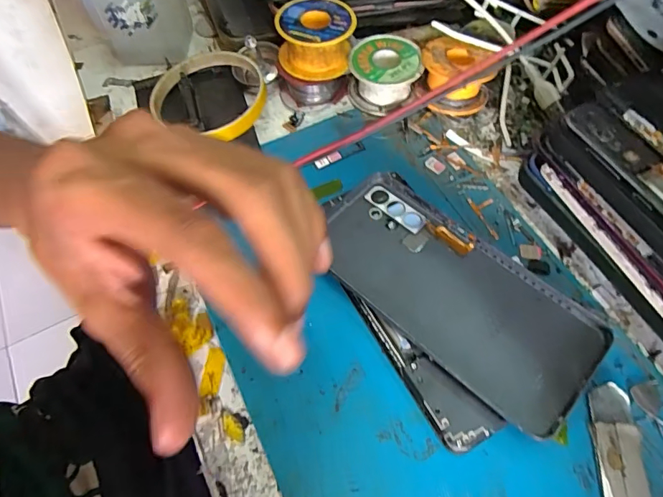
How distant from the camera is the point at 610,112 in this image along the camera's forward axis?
0.232 meters

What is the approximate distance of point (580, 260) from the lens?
269 millimetres

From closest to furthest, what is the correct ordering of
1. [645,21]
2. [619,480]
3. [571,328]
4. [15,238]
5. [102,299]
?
[102,299], [619,480], [571,328], [645,21], [15,238]

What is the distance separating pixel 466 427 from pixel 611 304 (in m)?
0.117

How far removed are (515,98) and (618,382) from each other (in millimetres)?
202

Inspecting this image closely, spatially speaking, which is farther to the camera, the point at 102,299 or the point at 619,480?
the point at 619,480

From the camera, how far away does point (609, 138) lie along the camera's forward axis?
0.224 meters

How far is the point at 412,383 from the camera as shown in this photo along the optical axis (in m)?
0.229

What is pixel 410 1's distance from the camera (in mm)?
352

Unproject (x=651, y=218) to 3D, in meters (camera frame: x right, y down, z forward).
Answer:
(0.149, -0.014, 0.206)

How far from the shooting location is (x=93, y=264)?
14.2 cm

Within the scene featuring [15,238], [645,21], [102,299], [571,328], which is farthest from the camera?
[15,238]

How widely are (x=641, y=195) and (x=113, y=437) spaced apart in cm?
45.0

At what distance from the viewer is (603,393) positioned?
0.745ft

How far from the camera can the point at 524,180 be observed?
0.274 m

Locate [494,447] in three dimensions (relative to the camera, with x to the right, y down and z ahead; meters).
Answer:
(0.080, 0.098, 0.218)

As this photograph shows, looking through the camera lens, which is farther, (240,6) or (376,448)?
(240,6)

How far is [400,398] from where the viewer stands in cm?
23.1

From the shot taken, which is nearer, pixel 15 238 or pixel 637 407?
pixel 637 407

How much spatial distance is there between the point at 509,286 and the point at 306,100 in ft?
0.645

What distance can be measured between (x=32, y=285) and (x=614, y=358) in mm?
1692

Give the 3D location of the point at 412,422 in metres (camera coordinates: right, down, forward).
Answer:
(0.041, 0.088, 0.226)

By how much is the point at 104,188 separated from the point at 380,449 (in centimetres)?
17.7
